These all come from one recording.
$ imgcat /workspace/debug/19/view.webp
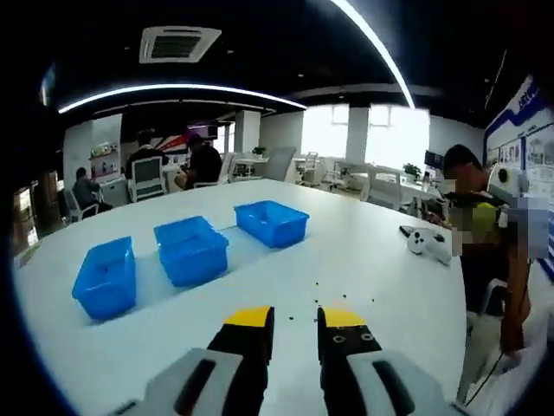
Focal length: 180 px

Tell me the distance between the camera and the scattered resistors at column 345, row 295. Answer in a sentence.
The camera sees the scattered resistors at column 345, row 295 at a depth of 0.263 metres.
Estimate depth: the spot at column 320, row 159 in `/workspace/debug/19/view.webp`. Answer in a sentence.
Looking through the camera, the spot at column 320, row 159 in `/workspace/debug/19/view.webp` is about 4.530 metres away.
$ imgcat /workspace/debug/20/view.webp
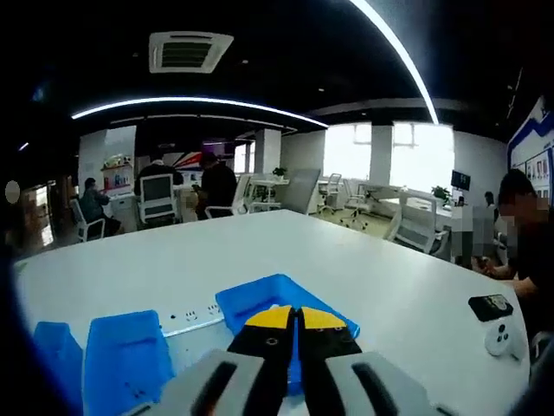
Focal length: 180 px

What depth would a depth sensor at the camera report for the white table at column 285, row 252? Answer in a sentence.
Along the camera's viewing axis, the white table at column 285, row 252 is 0.516 metres out.
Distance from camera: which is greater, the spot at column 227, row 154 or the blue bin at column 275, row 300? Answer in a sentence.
Comparing how far the spot at column 227, row 154 and the blue bin at column 275, row 300 are from the camera, the farther is the spot at column 227, row 154.
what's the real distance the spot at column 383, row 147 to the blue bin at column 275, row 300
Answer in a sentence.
The real-world distance between the spot at column 383, row 147 and the blue bin at column 275, row 300 is approximately 4.711 metres.
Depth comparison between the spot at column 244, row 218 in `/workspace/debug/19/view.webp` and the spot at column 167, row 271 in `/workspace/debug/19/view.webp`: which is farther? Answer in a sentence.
Given the spot at column 244, row 218 in `/workspace/debug/19/view.webp` and the spot at column 167, row 271 in `/workspace/debug/19/view.webp`, the farther one from the lens is the spot at column 244, row 218 in `/workspace/debug/19/view.webp`.
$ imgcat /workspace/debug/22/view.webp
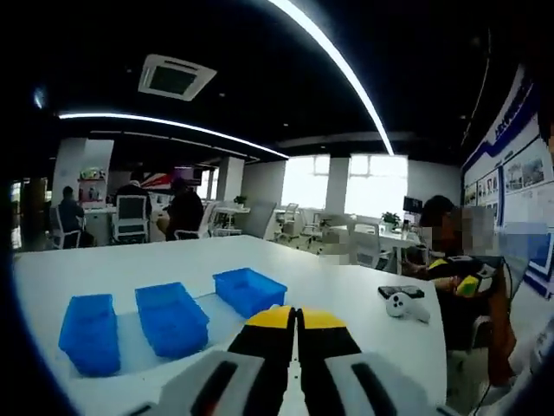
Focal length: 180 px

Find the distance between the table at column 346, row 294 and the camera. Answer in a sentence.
The depth of the table at column 346, row 294 is 0.517 metres.
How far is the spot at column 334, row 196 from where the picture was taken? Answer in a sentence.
In camera coordinates, the spot at column 334, row 196 has a depth of 4.925 metres.
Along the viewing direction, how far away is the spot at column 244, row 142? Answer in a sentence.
The spot at column 244, row 142 has a depth from the camera of 4.140 metres.
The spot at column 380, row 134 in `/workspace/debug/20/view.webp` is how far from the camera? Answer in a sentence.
The spot at column 380, row 134 in `/workspace/debug/20/view.webp` sits 3.808 metres from the camera.
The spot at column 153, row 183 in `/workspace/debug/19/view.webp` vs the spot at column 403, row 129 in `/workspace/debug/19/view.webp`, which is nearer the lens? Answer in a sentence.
Of the spot at column 153, row 183 in `/workspace/debug/19/view.webp` and the spot at column 403, row 129 in `/workspace/debug/19/view.webp`, nearest the camera position is the spot at column 153, row 183 in `/workspace/debug/19/view.webp`.
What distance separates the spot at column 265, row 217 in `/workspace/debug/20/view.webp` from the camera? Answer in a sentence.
Judging by eye, the spot at column 265, row 217 in `/workspace/debug/20/view.webp` is 0.855 metres from the camera.
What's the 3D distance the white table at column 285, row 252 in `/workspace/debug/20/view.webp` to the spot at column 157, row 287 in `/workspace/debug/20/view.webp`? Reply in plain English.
Straight-line distance, the white table at column 285, row 252 in `/workspace/debug/20/view.webp` to the spot at column 157, row 287 in `/workspace/debug/20/view.webp`: 0.351 metres.
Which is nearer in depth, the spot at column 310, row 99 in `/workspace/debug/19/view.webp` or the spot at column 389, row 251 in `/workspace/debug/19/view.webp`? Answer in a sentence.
Checking the spot at column 310, row 99 in `/workspace/debug/19/view.webp` against the spot at column 389, row 251 in `/workspace/debug/19/view.webp`, the one with less depth is the spot at column 389, row 251 in `/workspace/debug/19/view.webp`.
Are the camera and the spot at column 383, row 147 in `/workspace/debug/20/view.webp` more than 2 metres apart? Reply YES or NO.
YES
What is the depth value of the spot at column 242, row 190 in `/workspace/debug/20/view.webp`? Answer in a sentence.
Measured from the camera, the spot at column 242, row 190 in `/workspace/debug/20/view.webp` is 1.940 metres away.
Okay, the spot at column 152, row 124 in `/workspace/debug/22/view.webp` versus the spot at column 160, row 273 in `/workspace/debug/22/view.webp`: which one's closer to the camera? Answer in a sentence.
Of the two, the spot at column 152, row 124 in `/workspace/debug/22/view.webp` and the spot at column 160, row 273 in `/workspace/debug/22/view.webp`, the one nearest the camera is the spot at column 160, row 273 in `/workspace/debug/22/view.webp`.
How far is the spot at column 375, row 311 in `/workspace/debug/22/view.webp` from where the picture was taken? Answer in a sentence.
The spot at column 375, row 311 in `/workspace/debug/22/view.webp` appears at a camera distance of 0.412 metres.
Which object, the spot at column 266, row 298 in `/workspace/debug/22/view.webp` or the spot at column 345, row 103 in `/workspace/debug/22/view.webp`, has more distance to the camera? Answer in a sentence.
From the camera's viewpoint, the farther of the spot at column 266, row 298 in `/workspace/debug/22/view.webp` and the spot at column 345, row 103 in `/workspace/debug/22/view.webp` is the spot at column 345, row 103 in `/workspace/debug/22/view.webp`.
